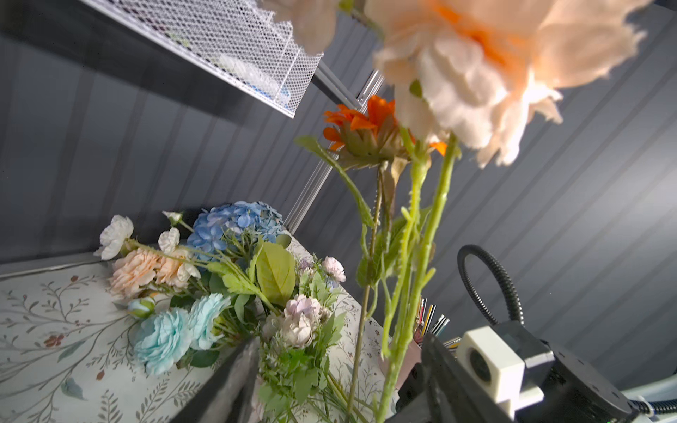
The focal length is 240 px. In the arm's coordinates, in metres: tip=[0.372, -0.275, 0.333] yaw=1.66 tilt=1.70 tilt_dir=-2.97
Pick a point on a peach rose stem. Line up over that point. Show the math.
Peach rose stem: at (440, 191)
Where the gripper would land: (337, 348)
Gap right in the picture ~ 0.009 m
Gap up in the picture ~ 0.021 m
Picture right, in the arm's axes = (cos(yaw), sin(yaw)) = (cos(1.66), sin(1.66)) = (-0.089, 0.996)
Picture up, in the arm's axes = (-sin(yaw), cos(yaw)) = (-0.996, -0.089)
Move = gap right * picture right + gap up * picture up = 0.009 * (-0.089, 0.996) + 0.021 * (-0.996, -0.089) = (-0.022, 0.007) m
New position = tip + move = (0.372, -0.275) + (-0.022, 0.007) = (0.350, -0.268) m
Distance to move = sqrt((-0.022)**2 + 0.007**2) = 0.023 m
Already lined up (within 0.02 m)? 0.023 >= 0.02, so no
